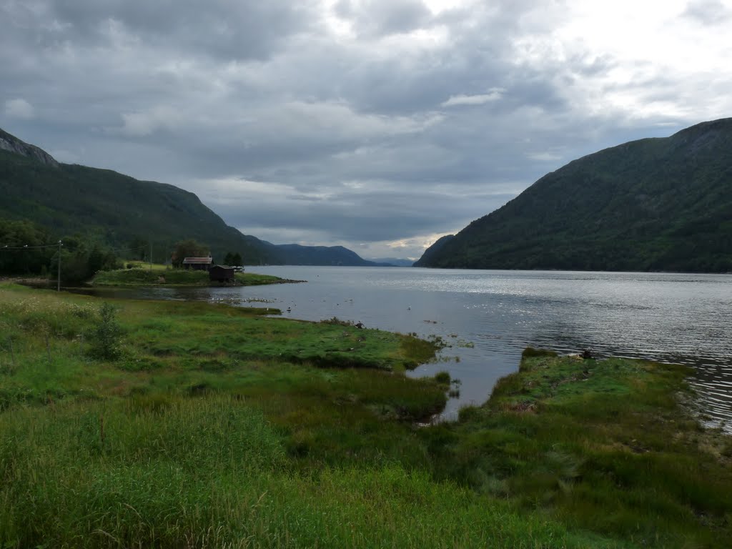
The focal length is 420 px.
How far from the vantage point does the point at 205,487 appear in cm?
781

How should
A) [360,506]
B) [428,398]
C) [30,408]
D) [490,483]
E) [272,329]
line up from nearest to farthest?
1. [360,506]
2. [490,483]
3. [30,408]
4. [428,398]
5. [272,329]

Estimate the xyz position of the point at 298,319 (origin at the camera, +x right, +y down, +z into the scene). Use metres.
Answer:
(-9.02, 6.06, 56.69)

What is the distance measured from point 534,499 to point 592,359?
23.8m

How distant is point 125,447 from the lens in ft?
33.3

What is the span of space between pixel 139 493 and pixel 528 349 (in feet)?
117

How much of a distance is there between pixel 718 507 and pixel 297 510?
10.8 meters

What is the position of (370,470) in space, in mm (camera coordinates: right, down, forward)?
(120, 5042, 10945)

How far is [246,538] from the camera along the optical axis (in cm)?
591

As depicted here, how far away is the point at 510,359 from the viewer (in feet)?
117

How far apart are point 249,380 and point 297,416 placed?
6982 millimetres

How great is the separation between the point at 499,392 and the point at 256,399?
551 inches

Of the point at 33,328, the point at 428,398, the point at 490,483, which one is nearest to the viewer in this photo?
the point at 490,483

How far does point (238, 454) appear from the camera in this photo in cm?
1096

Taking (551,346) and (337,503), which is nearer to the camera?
(337,503)

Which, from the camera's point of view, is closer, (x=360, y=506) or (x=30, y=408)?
(x=360, y=506)

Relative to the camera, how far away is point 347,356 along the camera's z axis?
3125 centimetres

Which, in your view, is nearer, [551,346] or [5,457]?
[5,457]

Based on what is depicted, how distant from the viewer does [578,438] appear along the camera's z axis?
50.3 ft

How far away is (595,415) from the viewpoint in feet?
64.1

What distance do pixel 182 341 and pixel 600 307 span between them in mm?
72909

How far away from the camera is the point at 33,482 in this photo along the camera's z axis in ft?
25.0

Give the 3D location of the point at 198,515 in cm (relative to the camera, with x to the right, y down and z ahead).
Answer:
(-257, 368, 650)
